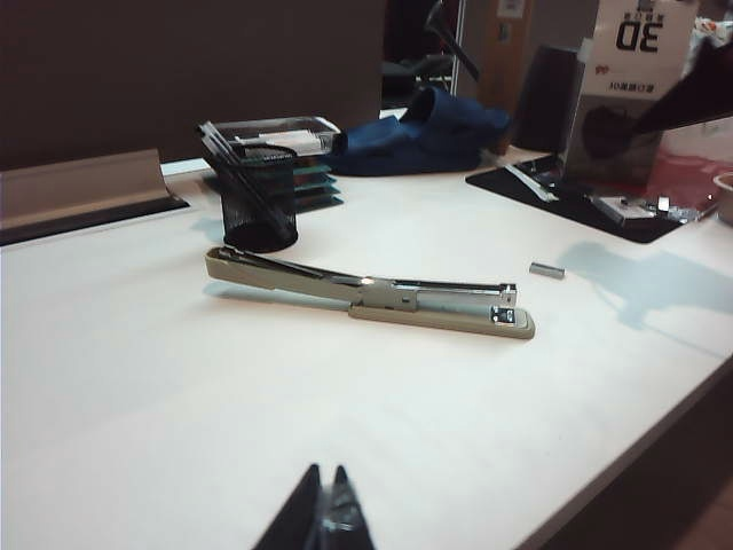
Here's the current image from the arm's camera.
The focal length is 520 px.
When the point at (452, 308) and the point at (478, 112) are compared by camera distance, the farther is the point at (478, 112).
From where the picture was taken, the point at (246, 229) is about 575mm away.
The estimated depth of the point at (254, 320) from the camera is 456mm.
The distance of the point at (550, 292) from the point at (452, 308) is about 118mm.
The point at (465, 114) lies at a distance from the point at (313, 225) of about 335mm.
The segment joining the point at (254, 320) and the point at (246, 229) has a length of 154mm.
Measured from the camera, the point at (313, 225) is 639mm away.
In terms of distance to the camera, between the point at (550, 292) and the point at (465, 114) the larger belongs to the point at (465, 114).
